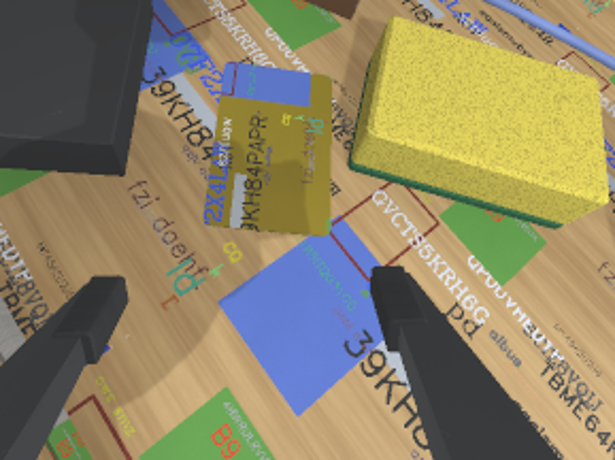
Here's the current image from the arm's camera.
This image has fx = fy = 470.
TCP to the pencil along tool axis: 1.1cm.
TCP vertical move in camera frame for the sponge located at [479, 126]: Up.
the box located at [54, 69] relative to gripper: Left 8.0cm, up 3.8cm, forward 9.1cm.
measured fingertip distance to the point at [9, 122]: 11.7cm.
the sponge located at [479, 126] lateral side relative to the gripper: Right.
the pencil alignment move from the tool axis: Left 6.0cm, down 6.6cm.
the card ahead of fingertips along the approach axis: 10.6cm.
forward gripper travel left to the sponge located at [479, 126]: 9.2cm.
